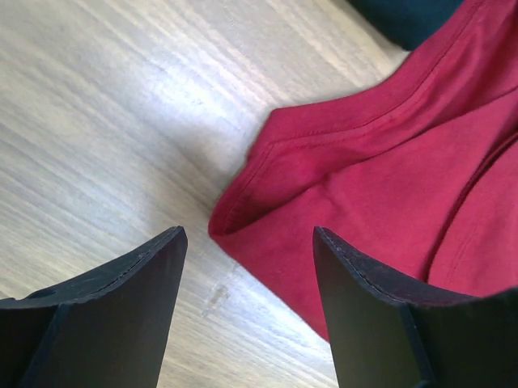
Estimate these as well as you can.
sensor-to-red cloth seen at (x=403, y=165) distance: 203 mm
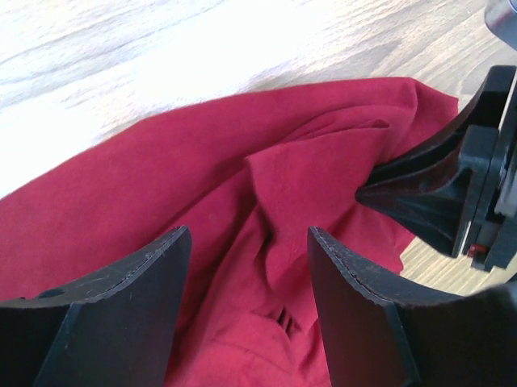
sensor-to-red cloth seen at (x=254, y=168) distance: 183 mm
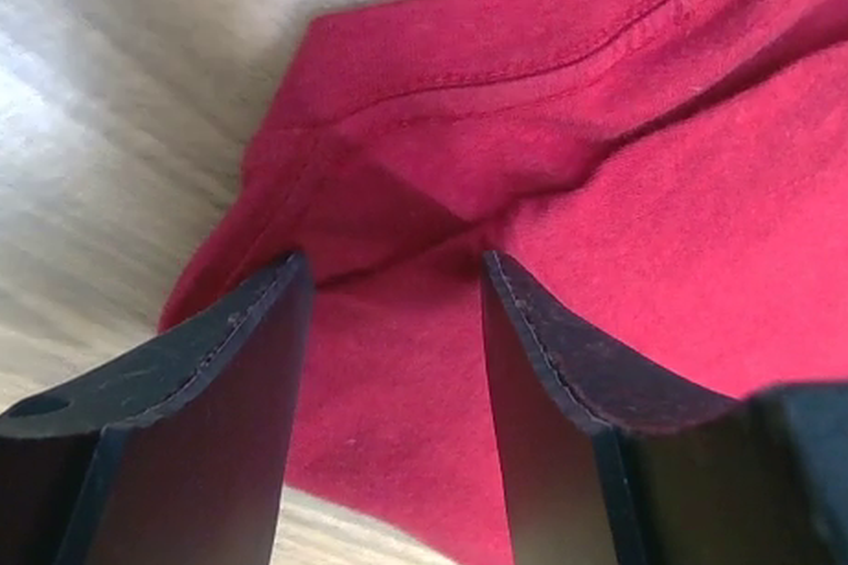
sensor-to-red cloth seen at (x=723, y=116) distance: 160 mm
